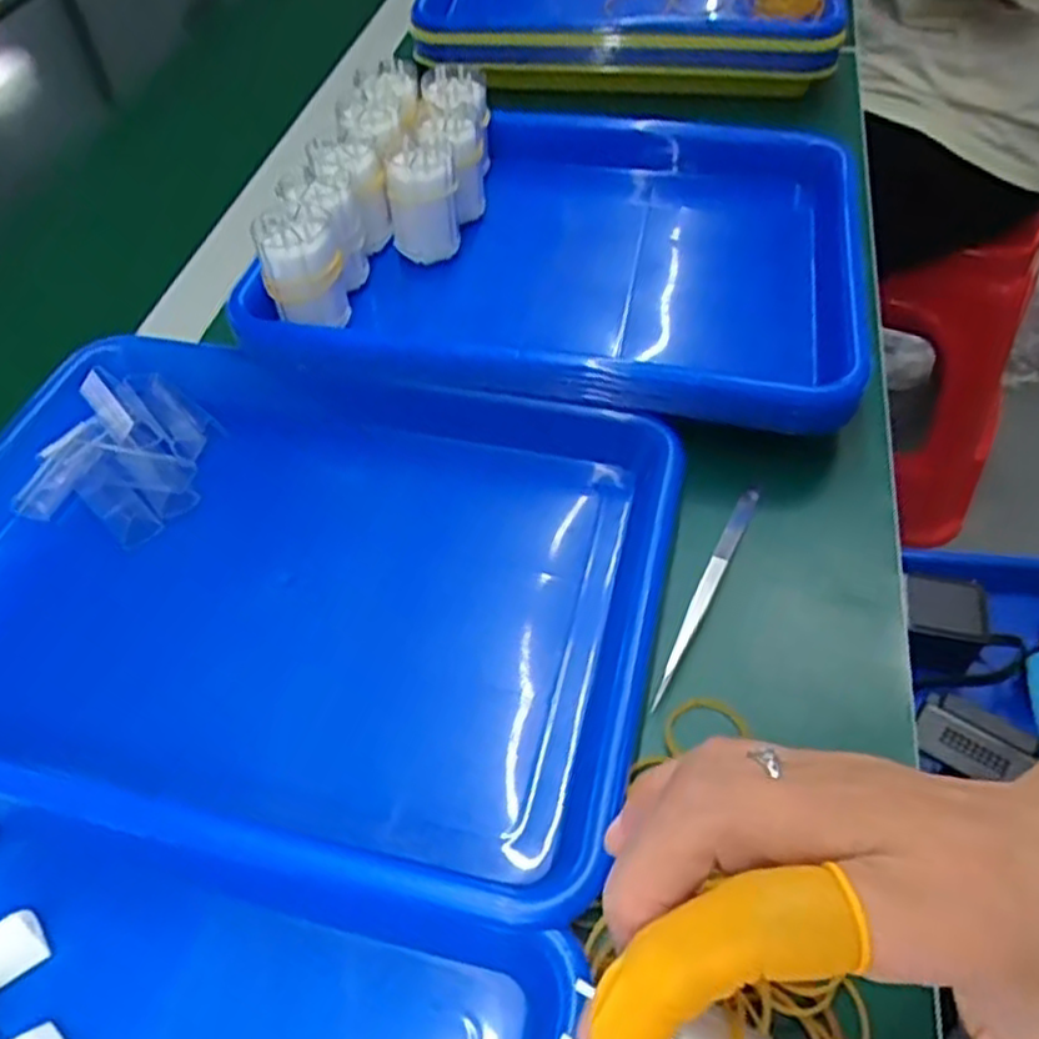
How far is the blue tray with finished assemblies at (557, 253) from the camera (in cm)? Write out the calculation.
Opposite edges: (242, 276), (869, 365)
Actual span ~ 36.7 cm
Apparent span = sqrt((869 - 242)**2 + (365 - 276)**2) = 633 px
Focal length ~ 850 px
Depth = focal length * actual span / apparent span = 850 * 36.7 / 633 = 49.3 cm
